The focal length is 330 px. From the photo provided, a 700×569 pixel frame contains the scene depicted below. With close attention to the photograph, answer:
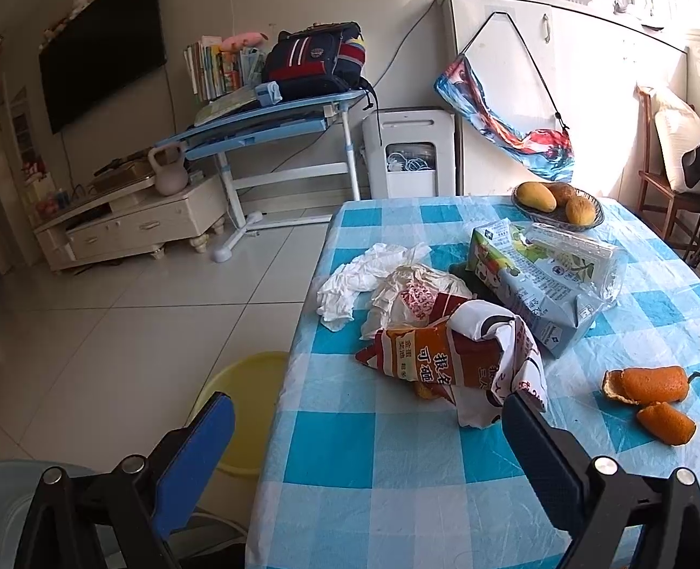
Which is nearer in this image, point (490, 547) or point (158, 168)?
point (490, 547)

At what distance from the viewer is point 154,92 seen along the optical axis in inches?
53.56

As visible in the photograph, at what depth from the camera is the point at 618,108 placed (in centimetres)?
90.3

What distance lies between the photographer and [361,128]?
3.973ft

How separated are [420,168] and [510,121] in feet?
1.382

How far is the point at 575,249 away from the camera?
9.17 inches

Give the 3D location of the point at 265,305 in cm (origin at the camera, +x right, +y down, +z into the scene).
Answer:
(-27.5, 6.8, 106.6)

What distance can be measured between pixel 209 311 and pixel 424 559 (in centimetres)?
109.6

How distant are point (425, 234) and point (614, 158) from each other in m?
1.327

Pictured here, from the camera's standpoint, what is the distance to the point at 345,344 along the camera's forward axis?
10.78 inches

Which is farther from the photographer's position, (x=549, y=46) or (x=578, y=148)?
(x=578, y=148)

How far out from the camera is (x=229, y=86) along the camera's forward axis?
4.056 feet

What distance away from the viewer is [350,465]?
184 millimetres

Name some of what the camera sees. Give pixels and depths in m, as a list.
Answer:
- orange snack wrapper (422,361): 0.207 m
- yellow bin (244,410): 0.540 m
- crumpled tissues (352,285): 0.314 m
- printed white bag (503,350): 0.155 m
- table (422,490): 0.163 m

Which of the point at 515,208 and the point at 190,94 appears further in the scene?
the point at 190,94

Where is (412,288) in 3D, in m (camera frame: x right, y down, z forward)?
(0.052, 0.003, 0.276)

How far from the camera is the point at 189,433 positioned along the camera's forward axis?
81 millimetres

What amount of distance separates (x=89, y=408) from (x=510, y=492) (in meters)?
1.159
